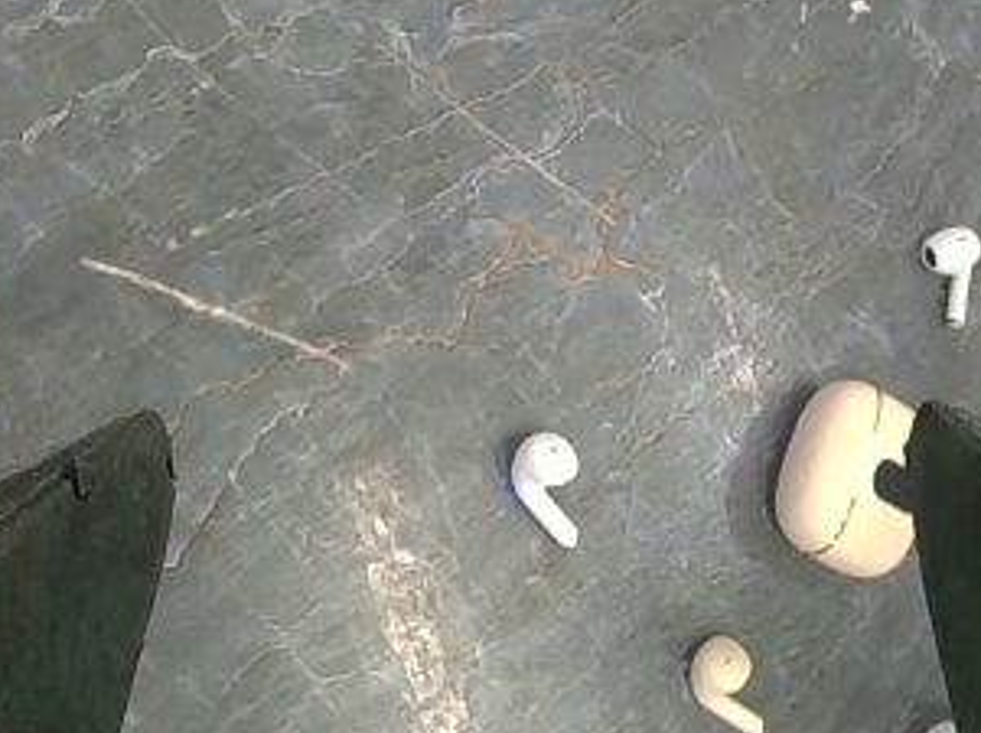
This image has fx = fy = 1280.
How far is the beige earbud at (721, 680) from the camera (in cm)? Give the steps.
Real span ≈ 2.6 cm
Opposite edges: (713, 636), (730, 726)
Apparent span = √((730 - 713)² + (726 - 636)²) = 92 px
Depth = focal length · real span / apparent span = 1280 · 2.6 / 92 = 36.2 cm
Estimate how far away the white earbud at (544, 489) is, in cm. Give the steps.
Real span ≈ 2.6 cm
Opposite edges: (544, 431), (544, 529)
Apparent span = 529 - 431 = 98 px
Depth = focal length · real span / apparent span = 1280 · 2.6 / 98 = 34.0 cm
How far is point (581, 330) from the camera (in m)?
0.36
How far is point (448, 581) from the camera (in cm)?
32.9
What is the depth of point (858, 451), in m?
0.36
